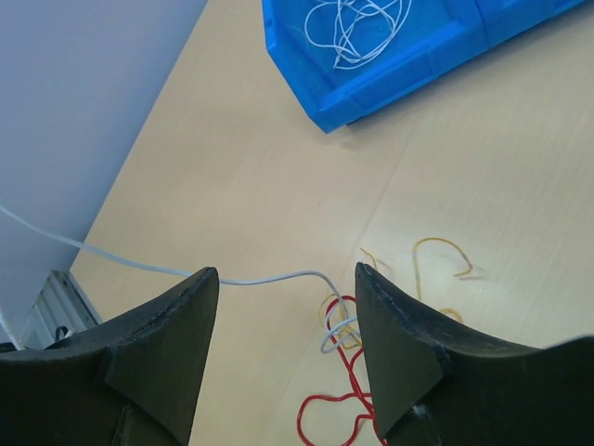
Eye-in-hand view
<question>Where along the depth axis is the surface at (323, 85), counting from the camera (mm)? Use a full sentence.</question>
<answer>The distance between the camera and the surface at (323, 85) comes out to 357 millimeters.</answer>
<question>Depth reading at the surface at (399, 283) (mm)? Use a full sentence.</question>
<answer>As far as I can tell, the surface at (399, 283) is 294 millimeters from the camera.</answer>
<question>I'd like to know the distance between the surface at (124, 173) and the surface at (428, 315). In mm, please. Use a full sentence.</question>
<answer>The Euclidean distance from the surface at (124, 173) to the surface at (428, 315) measures 659 millimeters.</answer>
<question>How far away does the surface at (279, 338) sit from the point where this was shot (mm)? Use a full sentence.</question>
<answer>The surface at (279, 338) is at a depth of 346 millimeters.</answer>
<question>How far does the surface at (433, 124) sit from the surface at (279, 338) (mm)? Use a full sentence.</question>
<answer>The Euclidean distance from the surface at (279, 338) to the surface at (433, 124) measures 240 millimeters.</answer>
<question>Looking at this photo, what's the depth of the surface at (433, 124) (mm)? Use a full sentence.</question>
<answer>The range from the camera to the surface at (433, 124) is 319 millimeters.</answer>
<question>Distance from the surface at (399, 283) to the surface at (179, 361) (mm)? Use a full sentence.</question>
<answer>In the real scene, the surface at (179, 361) and the surface at (399, 283) are separated by 226 millimeters, point to point.</answer>
